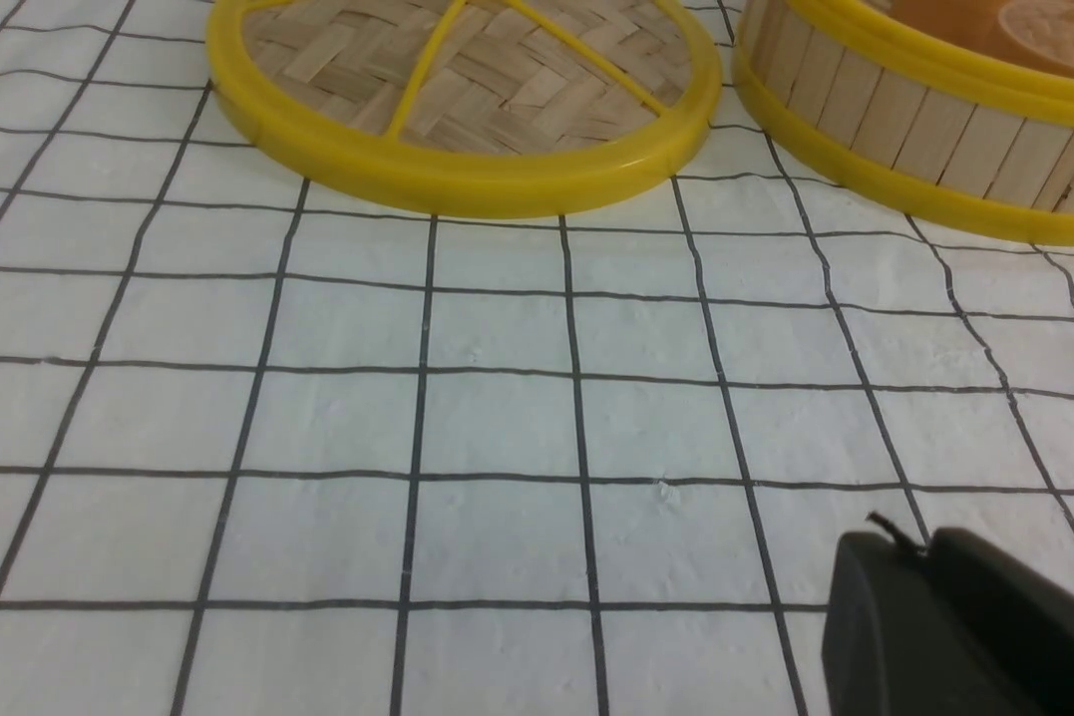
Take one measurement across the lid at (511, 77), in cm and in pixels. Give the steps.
True size ≈ 17.7 cm
Opposite edges: (268, 77), (689, 77)
Apparent size = 689 − 268 = 421 px
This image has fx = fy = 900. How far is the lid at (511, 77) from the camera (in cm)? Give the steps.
Depth = focal length × true size ÷ apparent size = 900 × 17.7 ÷ 421 = 37.8 cm
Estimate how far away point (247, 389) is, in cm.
27.5
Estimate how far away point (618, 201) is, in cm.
36.2
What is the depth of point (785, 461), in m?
0.281
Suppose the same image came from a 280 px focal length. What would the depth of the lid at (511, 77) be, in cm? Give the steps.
Depth = focal length × true size ÷ apparent size = 280 × 17.7 ÷ 421 = 11.8 cm
